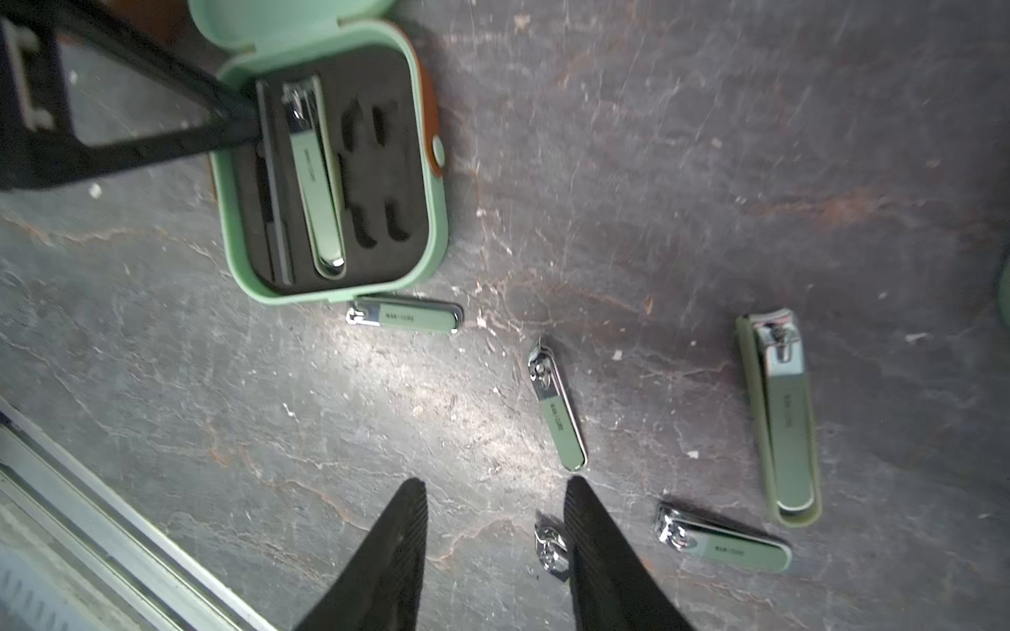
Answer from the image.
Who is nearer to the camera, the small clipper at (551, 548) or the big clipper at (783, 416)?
the big clipper

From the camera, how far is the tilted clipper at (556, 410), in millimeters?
170 mm

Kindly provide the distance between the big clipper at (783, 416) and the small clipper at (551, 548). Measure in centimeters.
11.8 cm

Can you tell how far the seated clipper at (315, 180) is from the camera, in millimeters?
176 mm

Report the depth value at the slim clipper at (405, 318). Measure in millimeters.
179 mm

